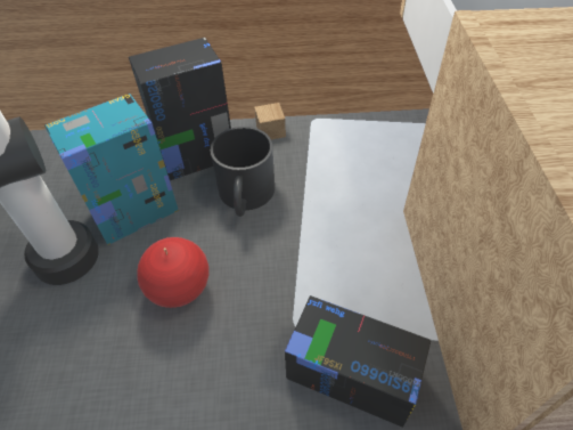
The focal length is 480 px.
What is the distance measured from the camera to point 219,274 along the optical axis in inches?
23.23

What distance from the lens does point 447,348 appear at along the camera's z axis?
19.79 inches

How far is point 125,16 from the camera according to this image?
2.15 metres

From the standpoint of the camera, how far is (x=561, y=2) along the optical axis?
2.122 ft

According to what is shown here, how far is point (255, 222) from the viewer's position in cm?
63.7

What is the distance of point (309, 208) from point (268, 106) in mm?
182

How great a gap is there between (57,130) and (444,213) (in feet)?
1.38

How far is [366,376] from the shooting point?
0.44 m

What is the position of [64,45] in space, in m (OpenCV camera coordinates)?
(-0.928, -0.710, 2.009)

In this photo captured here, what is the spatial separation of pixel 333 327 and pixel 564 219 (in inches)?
9.73

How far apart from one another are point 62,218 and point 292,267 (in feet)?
0.88

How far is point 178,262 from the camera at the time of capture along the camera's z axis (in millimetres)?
518

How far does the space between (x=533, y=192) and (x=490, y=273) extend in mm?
97

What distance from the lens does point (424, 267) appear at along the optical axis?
0.56 m

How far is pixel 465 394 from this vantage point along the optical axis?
459mm

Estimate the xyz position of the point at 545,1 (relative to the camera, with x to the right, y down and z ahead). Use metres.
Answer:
(0.360, -0.296, 0.645)

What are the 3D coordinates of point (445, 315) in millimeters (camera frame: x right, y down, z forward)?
(166, 104, 499)

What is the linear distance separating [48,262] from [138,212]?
0.376 feet
